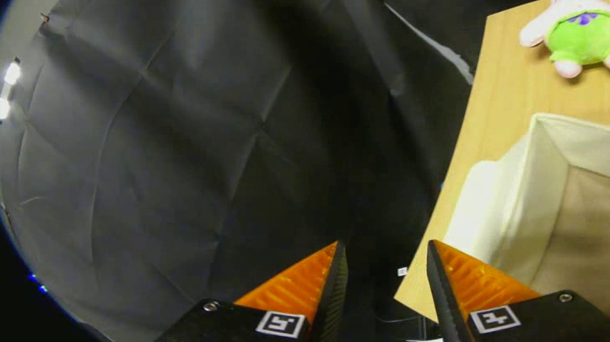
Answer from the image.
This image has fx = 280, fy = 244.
Distance, the plush toy near 585,33 to the bench near 510,88?
Just about 23.8 centimeters.
From where this photo was taken, how far away is the bench near 510,88?
Roughly 41.9 centimeters from the viewpoint.
Compared with the spot at 591,18, is the spot at 226,184 farther from the camera? Write 1 for yes and 0 for no.
1
